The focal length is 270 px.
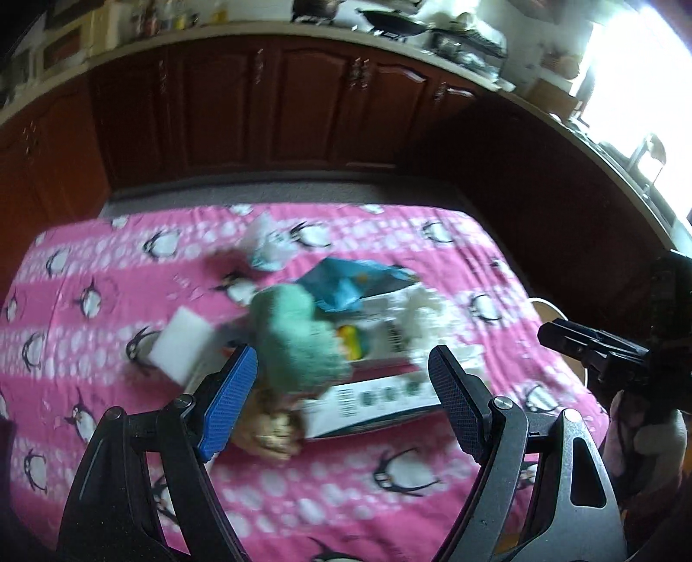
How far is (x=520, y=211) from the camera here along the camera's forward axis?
1105 millimetres

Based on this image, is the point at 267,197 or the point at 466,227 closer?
the point at 466,227

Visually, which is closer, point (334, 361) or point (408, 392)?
point (334, 361)

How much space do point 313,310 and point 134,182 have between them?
4.340 feet

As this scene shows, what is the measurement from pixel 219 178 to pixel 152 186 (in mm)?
353

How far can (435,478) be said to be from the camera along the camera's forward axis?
175 millimetres

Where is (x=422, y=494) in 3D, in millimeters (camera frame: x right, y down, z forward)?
(67, 175, 162)

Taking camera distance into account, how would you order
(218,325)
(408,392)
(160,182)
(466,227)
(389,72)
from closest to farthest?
1. (408,392)
2. (218,325)
3. (466,227)
4. (389,72)
5. (160,182)

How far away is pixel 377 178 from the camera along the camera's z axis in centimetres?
139.7

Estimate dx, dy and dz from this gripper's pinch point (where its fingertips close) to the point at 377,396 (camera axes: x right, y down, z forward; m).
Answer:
(0.025, 0.045, 0.045)

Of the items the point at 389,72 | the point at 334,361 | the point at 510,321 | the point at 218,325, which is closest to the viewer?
the point at 334,361

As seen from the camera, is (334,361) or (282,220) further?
(282,220)

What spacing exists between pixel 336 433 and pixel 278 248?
188 millimetres

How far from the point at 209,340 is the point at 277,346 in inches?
3.04

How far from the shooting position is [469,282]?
333 millimetres

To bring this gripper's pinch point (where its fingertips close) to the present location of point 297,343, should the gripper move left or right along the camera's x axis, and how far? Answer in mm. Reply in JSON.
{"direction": "left", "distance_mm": 27}

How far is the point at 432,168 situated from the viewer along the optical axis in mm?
1413

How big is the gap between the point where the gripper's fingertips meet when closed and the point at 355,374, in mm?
104

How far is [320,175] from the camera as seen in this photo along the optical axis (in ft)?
4.24

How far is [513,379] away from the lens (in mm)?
252

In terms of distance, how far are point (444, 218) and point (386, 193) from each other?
3.439 ft

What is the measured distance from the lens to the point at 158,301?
0.752 ft

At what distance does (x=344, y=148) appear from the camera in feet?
3.90

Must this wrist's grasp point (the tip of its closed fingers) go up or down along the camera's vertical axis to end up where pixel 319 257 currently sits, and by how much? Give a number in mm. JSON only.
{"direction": "up", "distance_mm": 66}

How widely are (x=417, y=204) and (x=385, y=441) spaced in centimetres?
136.8

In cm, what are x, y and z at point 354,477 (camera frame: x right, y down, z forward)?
(1.0, 15.7, 17.4)

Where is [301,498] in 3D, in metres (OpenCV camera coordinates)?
(-0.031, 0.167, 0.155)
